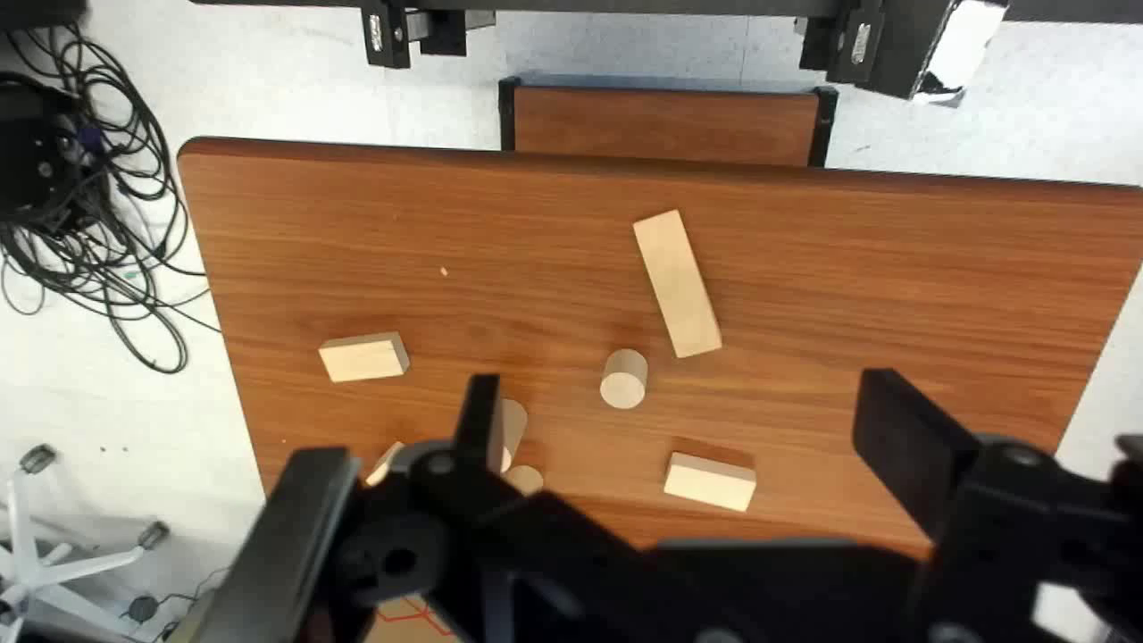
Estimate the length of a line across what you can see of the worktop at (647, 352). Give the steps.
True size ≈ 59.9 cm
Endpoints: (223, 330), (1088, 375)
Size in pixels = sqrt((1088 - 223)^2 + (375 - 330)^2) = 866 px
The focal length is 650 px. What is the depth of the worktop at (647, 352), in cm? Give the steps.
Distance from the camera = focal length * true size / size in pixels = 650 * 59.9 / 866 = 45.0 cm
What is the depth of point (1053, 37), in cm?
91.8
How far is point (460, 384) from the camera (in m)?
0.495
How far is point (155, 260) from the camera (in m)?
1.471
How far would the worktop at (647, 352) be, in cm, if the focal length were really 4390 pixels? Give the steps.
Distance from the camera = focal length * true size / size in pixels = 4390 * 59.9 / 866 = 303.7 cm
